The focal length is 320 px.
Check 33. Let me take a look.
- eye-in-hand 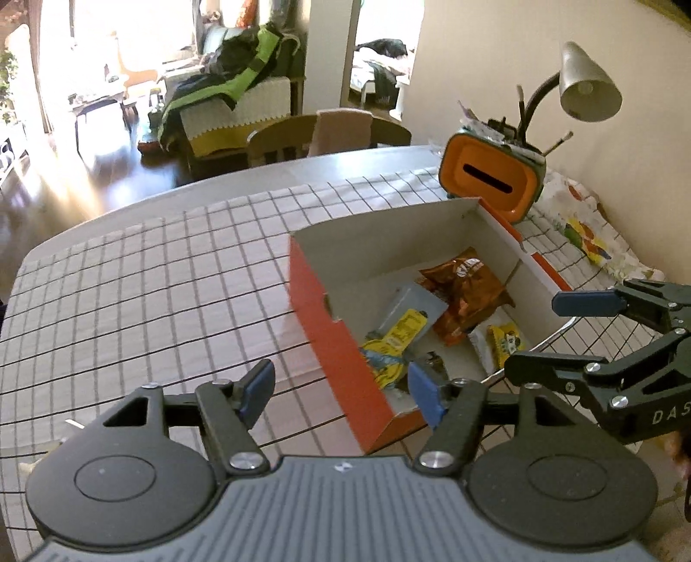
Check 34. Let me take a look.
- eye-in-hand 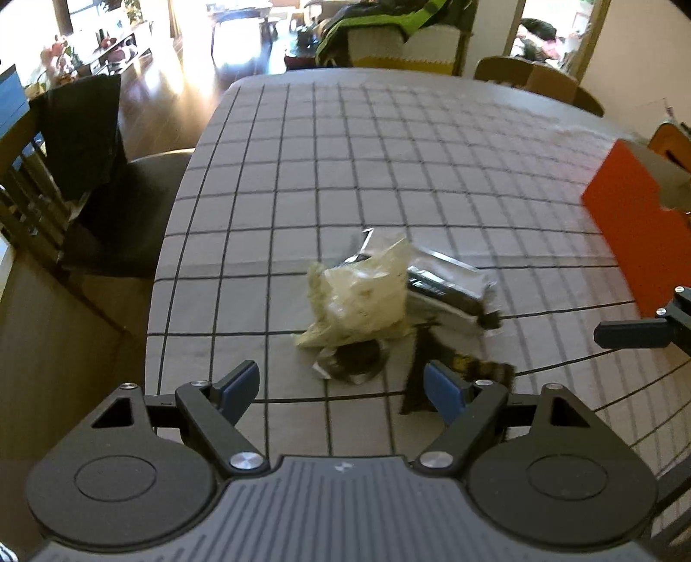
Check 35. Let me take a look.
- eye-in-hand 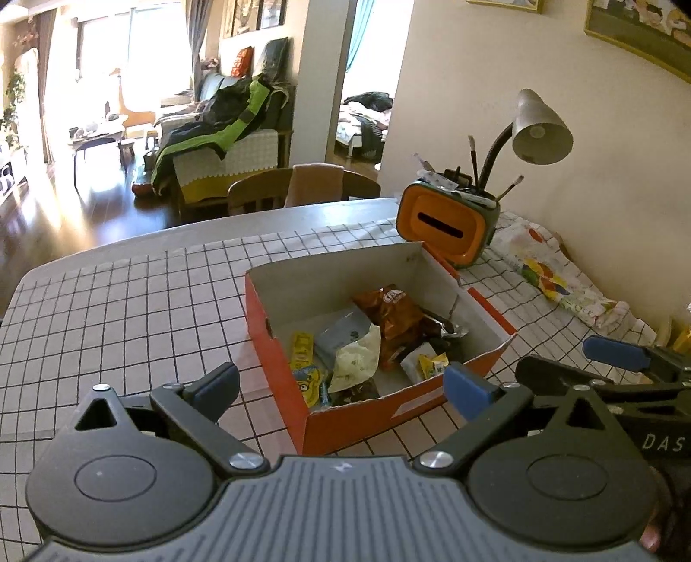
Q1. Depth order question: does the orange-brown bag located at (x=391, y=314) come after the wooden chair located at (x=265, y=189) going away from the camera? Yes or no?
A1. no

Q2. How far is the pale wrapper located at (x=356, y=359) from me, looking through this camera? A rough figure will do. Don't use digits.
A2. thirty-six centimetres

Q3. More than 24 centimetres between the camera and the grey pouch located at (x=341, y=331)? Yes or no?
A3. yes

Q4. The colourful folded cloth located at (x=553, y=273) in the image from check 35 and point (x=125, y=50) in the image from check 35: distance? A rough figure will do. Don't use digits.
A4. five hundred centimetres

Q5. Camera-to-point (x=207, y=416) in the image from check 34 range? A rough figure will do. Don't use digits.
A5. eight centimetres

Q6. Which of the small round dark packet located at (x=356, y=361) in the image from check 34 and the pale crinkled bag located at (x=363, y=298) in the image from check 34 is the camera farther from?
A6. the small round dark packet

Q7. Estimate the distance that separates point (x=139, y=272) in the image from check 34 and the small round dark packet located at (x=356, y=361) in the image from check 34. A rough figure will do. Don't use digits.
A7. sixty-three centimetres

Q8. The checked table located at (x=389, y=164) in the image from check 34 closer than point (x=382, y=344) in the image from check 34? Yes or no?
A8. no

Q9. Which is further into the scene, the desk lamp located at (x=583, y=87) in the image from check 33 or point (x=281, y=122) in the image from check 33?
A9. point (x=281, y=122) in the image from check 33

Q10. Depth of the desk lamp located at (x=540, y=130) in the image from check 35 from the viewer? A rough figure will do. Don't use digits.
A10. fifty-three centimetres

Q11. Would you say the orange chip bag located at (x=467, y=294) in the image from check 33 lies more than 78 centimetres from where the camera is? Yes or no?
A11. no

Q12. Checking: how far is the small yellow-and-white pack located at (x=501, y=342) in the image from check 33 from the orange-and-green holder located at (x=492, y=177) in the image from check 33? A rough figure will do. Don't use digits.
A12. thirty-three centimetres

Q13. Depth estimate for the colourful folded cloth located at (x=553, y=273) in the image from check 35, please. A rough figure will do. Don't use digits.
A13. sixty-seven centimetres

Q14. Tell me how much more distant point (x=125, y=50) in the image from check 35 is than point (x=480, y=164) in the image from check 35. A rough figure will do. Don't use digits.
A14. one hundred sixty-nine centimetres

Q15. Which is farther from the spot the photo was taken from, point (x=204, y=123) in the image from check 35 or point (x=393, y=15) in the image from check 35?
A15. point (x=393, y=15) in the image from check 35

